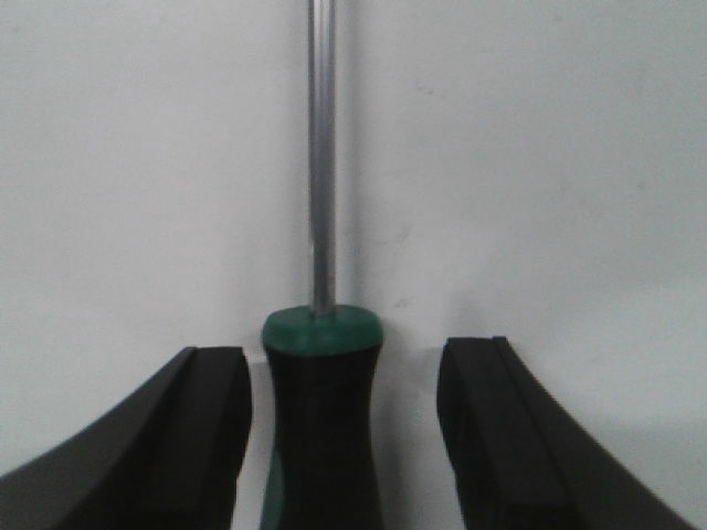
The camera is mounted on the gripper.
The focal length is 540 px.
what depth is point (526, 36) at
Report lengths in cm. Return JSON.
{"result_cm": 11.9}
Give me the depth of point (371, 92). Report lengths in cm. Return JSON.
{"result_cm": 13.2}
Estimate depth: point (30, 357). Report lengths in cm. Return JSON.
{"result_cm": 15.1}
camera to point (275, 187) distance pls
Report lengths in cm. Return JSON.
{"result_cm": 13.6}
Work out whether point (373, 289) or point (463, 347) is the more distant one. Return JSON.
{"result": "point (373, 289)"}
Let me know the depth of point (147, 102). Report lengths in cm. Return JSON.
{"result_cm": 13.3}
